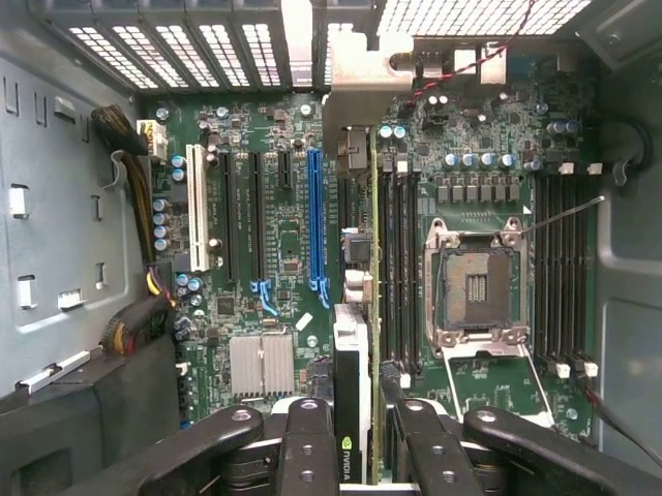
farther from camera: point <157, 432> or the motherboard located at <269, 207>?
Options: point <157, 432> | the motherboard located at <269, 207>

the motherboard located at <269, 207>

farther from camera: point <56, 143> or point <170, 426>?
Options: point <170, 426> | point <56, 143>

point <170, 426>

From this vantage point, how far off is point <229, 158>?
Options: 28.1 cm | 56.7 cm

28.1 cm

